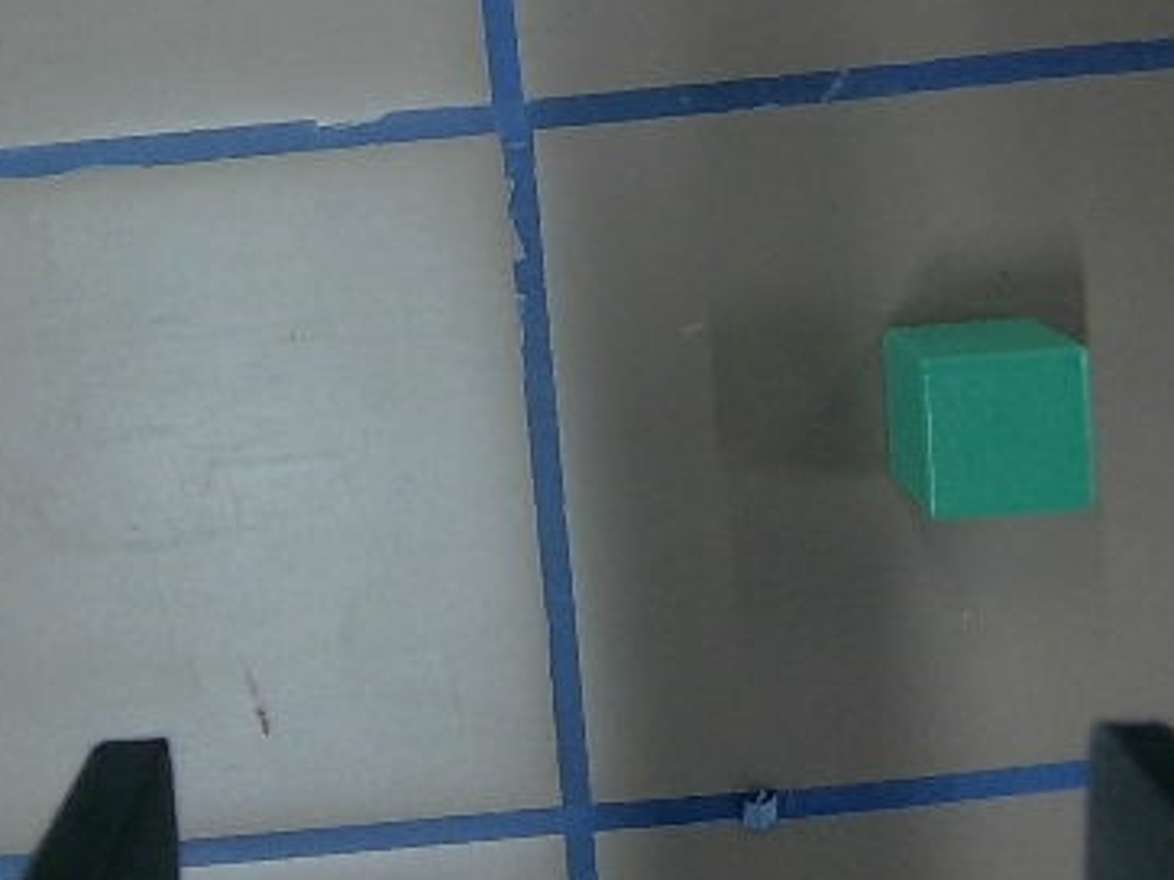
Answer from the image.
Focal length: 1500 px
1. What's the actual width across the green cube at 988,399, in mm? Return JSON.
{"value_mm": 60}
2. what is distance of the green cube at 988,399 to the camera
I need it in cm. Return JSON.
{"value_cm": 43.8}
